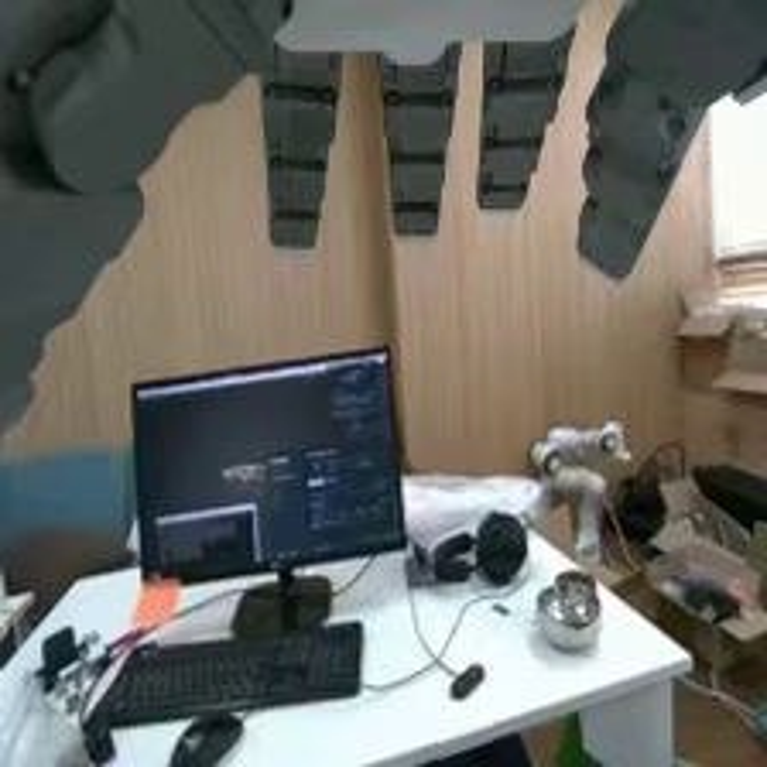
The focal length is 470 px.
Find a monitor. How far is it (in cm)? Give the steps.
Location: (268, 467)
Edge pixels: (139, 481), (394, 454)
Size in pixels = sqrt((394 - 139)^2 + (481 - 454)^2) = 256 px
True size: about 52.6 cm
Distance = focal length * true size / size in pixels = 470 * 52.6 / 256 = 96.6 cm
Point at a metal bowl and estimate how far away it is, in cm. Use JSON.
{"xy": [570, 611], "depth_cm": 81.3}
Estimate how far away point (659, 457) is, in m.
3.134
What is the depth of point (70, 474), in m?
2.306
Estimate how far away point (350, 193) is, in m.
2.705
